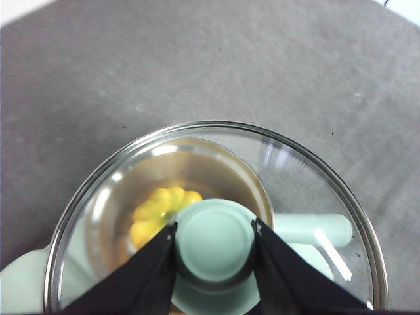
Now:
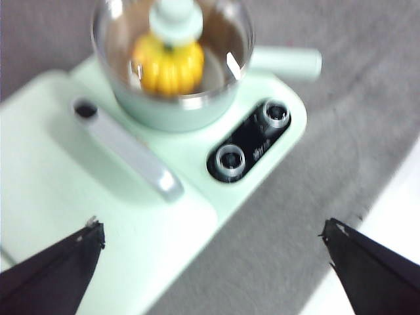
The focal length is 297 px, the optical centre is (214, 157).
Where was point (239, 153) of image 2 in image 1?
out of view
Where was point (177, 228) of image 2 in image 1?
out of view
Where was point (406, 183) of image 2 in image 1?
out of view
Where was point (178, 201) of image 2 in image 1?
out of view
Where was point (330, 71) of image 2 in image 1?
hidden
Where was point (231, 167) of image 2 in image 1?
out of view
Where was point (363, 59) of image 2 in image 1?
[382, 187]
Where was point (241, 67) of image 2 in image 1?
hidden
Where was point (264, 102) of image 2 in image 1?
hidden
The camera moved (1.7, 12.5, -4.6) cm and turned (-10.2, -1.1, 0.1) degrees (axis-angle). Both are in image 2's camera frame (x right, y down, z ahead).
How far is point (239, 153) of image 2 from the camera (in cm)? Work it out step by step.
Match in image 1: out of view, so can't triangulate
Depth by eye ~ 34.1 cm
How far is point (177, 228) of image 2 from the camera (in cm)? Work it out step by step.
Match in image 1: out of view, so can't triangulate
Depth by eye ~ 29.7 cm
